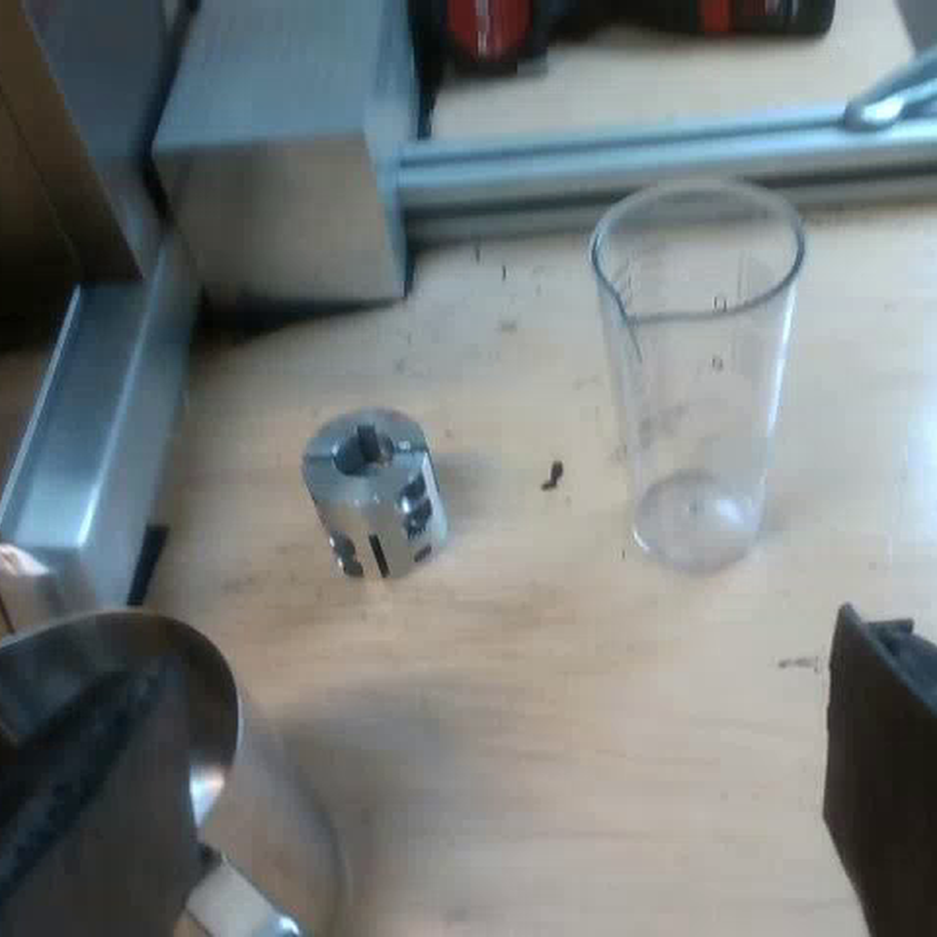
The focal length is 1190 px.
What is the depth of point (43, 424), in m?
0.376
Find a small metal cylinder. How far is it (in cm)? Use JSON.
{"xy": [367, 469], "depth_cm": 38.4}
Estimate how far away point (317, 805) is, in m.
0.326
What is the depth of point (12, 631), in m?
0.351
